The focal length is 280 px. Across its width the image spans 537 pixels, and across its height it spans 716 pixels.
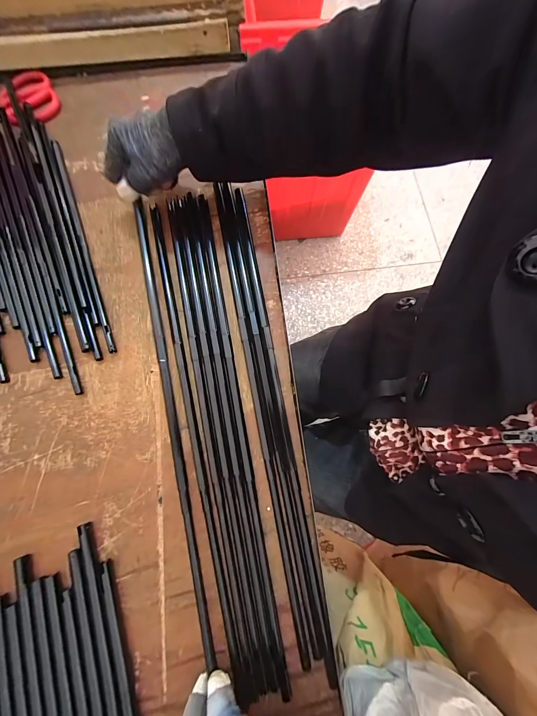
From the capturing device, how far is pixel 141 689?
253mm

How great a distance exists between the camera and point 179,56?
1.429ft

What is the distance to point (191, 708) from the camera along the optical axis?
221 mm

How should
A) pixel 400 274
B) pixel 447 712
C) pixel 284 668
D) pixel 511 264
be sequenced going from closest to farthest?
1. pixel 511 264
2. pixel 284 668
3. pixel 447 712
4. pixel 400 274

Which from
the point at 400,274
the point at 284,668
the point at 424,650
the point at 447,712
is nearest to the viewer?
the point at 284,668

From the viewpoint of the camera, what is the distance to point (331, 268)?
1067mm

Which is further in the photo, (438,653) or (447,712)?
(438,653)

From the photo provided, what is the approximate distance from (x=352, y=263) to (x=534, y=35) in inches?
37.69

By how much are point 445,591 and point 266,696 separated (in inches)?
15.51

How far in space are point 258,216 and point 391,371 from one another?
267 millimetres

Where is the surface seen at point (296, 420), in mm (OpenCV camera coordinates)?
(31, 70, 315)

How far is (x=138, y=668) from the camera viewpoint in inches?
10.08

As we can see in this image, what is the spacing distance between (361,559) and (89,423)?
600mm

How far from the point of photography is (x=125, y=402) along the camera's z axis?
319 mm

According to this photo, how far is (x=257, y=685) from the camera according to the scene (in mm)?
245

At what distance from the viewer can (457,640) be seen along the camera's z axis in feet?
1.367

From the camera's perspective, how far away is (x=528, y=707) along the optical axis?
12.27 inches

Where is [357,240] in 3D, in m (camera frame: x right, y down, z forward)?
(0.348, -0.457, 1.096)

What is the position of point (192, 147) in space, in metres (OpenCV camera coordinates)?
(-0.080, -0.221, 0.295)

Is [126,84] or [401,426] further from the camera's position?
[126,84]

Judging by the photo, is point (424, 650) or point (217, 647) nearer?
point (217, 647)

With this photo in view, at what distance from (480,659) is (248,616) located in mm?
361

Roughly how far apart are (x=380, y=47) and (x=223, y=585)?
0.483 metres
